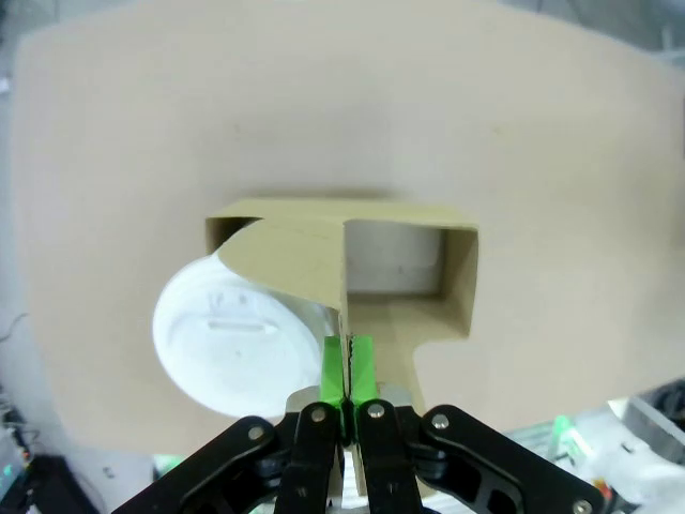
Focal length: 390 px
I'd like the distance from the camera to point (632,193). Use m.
Maybe 0.452m.

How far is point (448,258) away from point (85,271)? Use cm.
It comes to 44.2cm.

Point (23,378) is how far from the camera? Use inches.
I'd say 54.1in.

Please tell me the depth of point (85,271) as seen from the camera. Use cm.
40.8cm or so.

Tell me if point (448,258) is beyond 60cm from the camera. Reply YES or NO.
NO

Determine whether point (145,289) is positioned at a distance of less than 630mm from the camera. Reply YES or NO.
YES

